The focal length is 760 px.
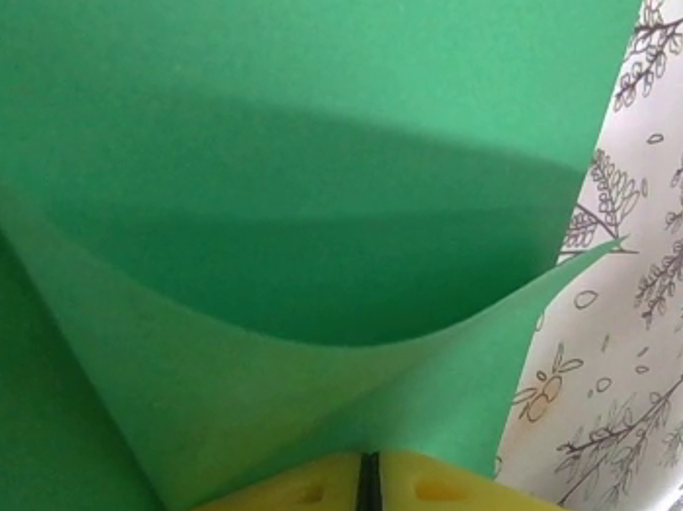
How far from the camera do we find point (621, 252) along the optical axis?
0.12 metres

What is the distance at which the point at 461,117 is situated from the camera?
3.36 inches

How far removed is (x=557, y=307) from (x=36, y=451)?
7.7cm

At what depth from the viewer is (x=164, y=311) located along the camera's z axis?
0.217ft

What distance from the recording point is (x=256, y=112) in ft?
0.22

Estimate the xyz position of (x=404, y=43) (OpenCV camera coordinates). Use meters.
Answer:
(0.006, -0.021, 0.076)

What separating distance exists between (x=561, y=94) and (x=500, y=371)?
0.04 metres

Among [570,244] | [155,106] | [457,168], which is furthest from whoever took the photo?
[570,244]

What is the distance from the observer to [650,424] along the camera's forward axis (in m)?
0.16

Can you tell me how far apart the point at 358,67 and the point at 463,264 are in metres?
0.03

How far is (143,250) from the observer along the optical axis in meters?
0.06

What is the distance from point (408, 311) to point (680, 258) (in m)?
0.07

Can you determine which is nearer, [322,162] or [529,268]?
[322,162]

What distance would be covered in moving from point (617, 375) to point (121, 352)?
101mm

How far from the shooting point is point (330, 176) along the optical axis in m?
0.08

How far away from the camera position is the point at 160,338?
0.221ft

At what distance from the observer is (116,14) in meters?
0.06

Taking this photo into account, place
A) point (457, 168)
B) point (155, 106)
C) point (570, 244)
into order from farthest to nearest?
point (570, 244) > point (457, 168) > point (155, 106)

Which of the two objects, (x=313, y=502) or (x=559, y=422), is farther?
(x=559, y=422)

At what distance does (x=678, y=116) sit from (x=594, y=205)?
0.02 meters

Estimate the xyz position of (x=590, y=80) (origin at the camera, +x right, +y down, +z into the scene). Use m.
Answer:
(0.033, -0.023, 0.099)

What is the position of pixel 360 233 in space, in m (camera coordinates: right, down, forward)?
(0.002, -0.002, 0.081)

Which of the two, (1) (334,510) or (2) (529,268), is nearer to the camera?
(1) (334,510)
